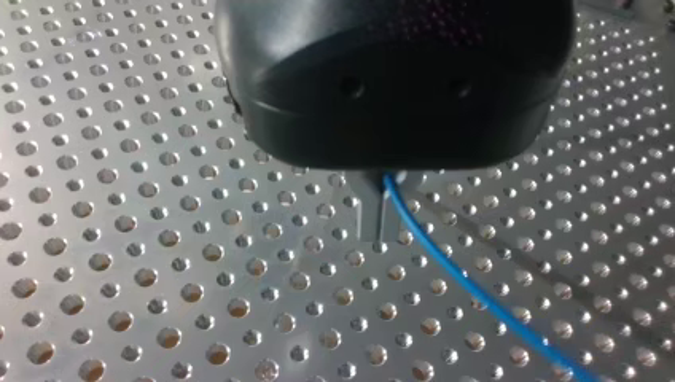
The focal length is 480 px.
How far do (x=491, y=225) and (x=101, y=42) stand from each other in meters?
0.23

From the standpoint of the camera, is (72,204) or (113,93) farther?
(113,93)

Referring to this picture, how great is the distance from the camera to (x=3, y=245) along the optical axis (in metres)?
0.20

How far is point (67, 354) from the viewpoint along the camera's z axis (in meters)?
0.18

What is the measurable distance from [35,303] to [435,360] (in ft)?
0.53

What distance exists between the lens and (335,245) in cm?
22.5

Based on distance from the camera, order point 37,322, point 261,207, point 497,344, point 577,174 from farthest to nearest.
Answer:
point 577,174 → point 261,207 → point 497,344 → point 37,322

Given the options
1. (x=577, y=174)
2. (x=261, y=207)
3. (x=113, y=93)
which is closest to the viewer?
(x=261, y=207)

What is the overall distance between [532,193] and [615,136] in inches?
3.35

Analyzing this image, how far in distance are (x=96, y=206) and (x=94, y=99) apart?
0.07 metres

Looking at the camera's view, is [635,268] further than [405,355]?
Yes

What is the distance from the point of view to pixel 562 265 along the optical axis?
0.24 meters

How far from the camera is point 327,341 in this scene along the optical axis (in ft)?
0.66

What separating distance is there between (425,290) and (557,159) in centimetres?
12.6

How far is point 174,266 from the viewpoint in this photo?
207mm

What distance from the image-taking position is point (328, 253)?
0.22m

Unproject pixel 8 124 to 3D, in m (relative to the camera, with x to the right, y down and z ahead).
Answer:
(-0.160, -0.039, 0.231)

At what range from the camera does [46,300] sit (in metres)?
0.19

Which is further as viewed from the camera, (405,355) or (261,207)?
(261,207)

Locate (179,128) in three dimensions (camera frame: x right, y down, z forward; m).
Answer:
(-0.084, -0.040, 0.248)

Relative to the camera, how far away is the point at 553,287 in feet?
0.76

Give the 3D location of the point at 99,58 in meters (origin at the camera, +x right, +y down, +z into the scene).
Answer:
(-0.133, -0.081, 0.265)

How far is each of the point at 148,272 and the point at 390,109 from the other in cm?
16.0
